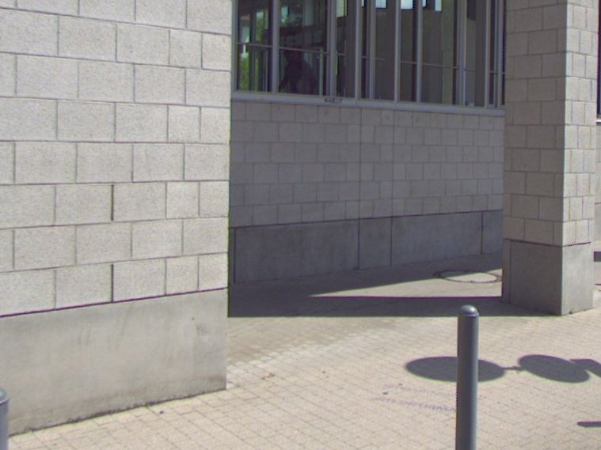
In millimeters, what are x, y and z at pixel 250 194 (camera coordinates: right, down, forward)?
(-474, -289, 7740)

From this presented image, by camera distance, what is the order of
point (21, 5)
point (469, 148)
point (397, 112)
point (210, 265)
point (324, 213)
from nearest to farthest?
point (21, 5) → point (210, 265) → point (324, 213) → point (397, 112) → point (469, 148)

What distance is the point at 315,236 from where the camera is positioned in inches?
326

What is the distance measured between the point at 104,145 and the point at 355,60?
4.82 meters

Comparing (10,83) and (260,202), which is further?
(260,202)

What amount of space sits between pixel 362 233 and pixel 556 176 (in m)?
2.55

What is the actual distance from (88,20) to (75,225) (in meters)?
0.98

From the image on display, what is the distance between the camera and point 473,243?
9790 millimetres

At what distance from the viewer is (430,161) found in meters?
9.24

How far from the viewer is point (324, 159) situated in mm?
8271

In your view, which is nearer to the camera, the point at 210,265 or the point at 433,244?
the point at 210,265

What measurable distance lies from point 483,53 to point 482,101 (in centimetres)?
59

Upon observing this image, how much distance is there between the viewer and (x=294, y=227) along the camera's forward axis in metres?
8.08

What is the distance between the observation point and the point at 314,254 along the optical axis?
27.1 feet

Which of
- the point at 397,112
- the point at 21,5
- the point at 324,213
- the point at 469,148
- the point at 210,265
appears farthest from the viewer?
the point at 469,148

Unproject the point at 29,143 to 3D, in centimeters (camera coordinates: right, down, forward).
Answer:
(-129, -38, 382)

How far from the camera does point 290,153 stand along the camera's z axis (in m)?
7.99

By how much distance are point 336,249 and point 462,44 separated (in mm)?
3456

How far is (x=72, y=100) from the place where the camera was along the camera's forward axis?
12.9 feet

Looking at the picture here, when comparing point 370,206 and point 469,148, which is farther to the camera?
point 469,148

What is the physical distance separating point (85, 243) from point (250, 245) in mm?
3791

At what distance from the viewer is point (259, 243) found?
7828mm

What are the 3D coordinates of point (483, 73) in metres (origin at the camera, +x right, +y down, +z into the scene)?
(2.34, -1.86, 9.79)
